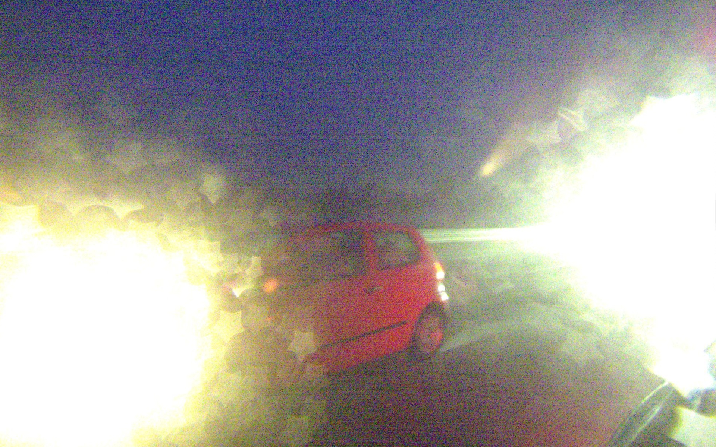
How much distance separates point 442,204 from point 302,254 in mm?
2580

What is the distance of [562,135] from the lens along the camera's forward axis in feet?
7.81

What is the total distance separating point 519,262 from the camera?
1333 centimetres

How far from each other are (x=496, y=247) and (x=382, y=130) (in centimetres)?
2073

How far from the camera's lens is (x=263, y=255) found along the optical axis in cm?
415

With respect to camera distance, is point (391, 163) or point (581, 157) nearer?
point (391, 163)

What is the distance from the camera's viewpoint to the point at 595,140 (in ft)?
8.33

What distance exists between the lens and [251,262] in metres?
4.01

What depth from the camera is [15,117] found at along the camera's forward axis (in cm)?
470

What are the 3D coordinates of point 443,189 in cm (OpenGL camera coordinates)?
(33, 11, -137)

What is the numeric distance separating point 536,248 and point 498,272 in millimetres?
11521

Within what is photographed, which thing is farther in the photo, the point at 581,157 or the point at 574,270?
the point at 574,270

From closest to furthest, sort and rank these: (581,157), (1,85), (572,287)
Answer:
(581,157), (1,85), (572,287)

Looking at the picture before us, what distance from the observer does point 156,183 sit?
6.96m

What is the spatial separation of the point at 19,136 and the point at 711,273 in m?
16.0

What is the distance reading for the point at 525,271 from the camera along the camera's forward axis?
11.1m

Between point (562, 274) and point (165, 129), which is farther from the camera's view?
point (562, 274)

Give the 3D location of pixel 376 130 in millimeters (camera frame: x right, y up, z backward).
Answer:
(147, 533, -2301)

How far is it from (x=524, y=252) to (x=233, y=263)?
55.1 ft

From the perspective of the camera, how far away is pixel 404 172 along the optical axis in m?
2.68

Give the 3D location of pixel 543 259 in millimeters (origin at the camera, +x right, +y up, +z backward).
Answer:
(7487, -1525, -14597)

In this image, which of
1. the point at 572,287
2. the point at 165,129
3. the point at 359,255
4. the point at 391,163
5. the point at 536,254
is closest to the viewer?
the point at 391,163

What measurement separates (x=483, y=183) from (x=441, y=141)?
169 cm
